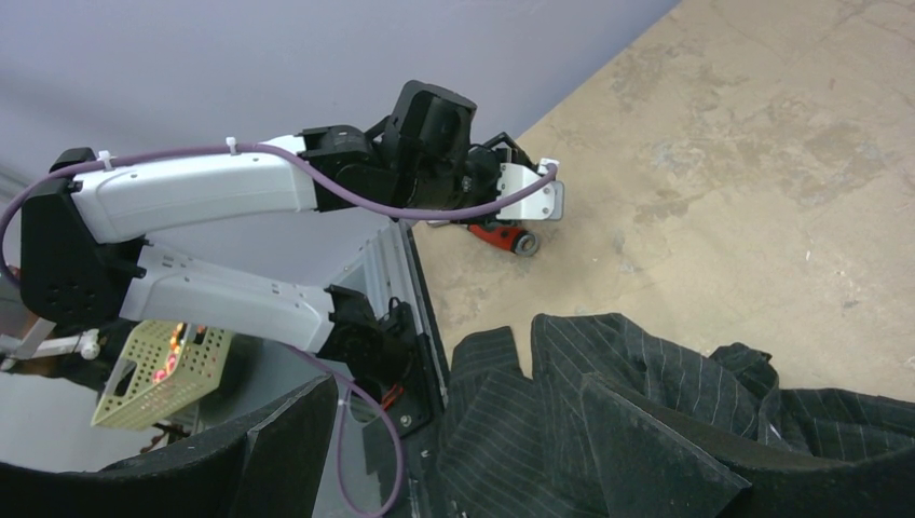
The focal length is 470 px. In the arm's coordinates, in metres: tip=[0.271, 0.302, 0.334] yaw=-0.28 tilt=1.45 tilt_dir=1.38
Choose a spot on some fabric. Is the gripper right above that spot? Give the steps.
Fabric: pixel (459, 394)
Where the gripper would land: below the image
Gap right in the image ≈ -0.227 m
Gap up in the image ≈ 0.162 m
Image right, in the arm's axes = (cos(yaw), sin(yaw)) = (cos(-0.28), sin(-0.28)) = (0.961, -0.276)
Image up, in the arm's axes = (-sin(yaw), cos(yaw)) = (0.276, 0.961)
Move = gap right * image right + gap up * image up = -0.227 * (0.961, -0.276) + 0.162 * (0.276, 0.961) = (-0.173, 0.218) m
Target = tip + move = (0.271, 0.302) + (-0.173, 0.218) = (0.098, 0.520) m
Length of the move = sqrt((-0.173)^2 + 0.218^2) = 0.278 m
Lined up (within 0.02 m)? 0.278 >= 0.02, so no
